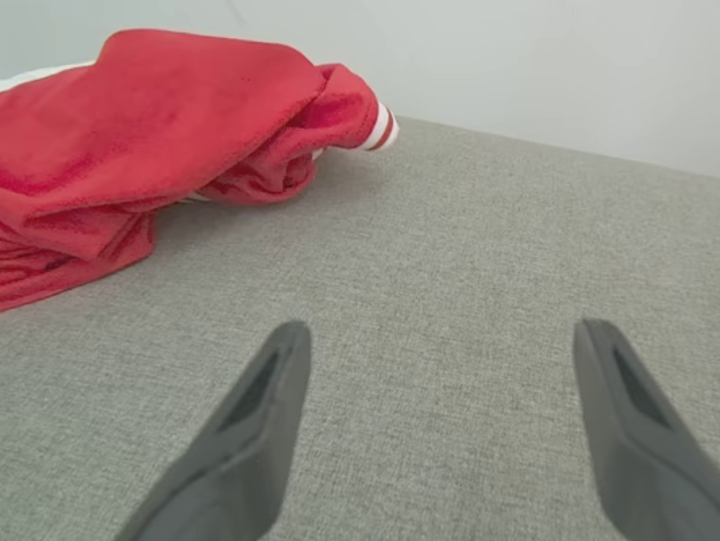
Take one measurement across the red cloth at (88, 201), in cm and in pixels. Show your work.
Actual span ≈ 8.3 cm
Edges: (46, 77), (112, 270)
Span in pixels = √((112 - 46)² + (270 - 77)²) = 204 px
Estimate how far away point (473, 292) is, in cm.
28.1
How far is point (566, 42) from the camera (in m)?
0.574
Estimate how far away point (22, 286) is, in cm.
25.0
